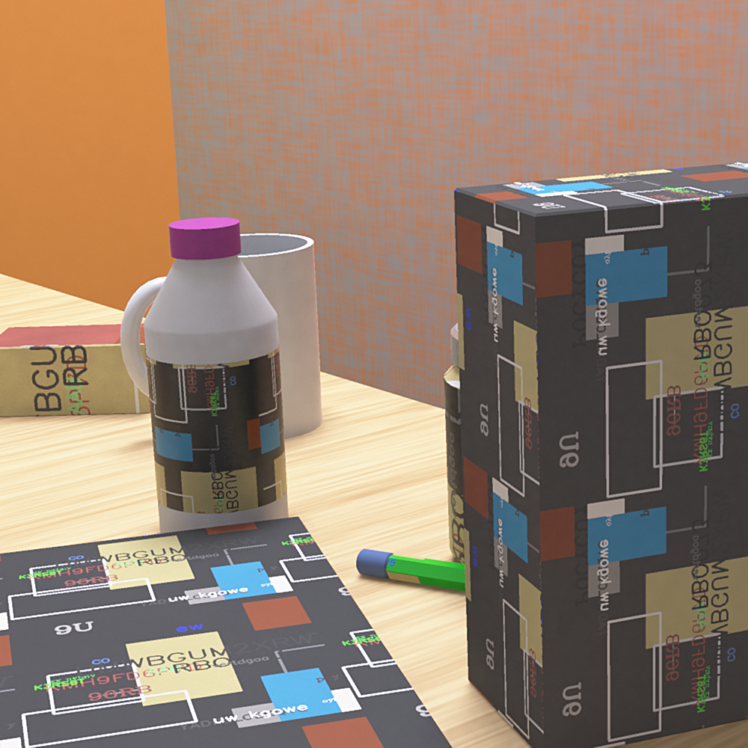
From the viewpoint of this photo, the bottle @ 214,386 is 68.1 centimeters away.
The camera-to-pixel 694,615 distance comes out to 50.7 centimeters.
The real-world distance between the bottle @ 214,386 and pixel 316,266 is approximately 65.5 centimeters.
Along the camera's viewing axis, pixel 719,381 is 49.1 centimeters out.
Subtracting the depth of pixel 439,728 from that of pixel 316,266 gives 82.4 centimeters.
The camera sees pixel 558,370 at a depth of 47.3 centimeters.
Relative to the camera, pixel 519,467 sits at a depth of 49.2 centimeters.
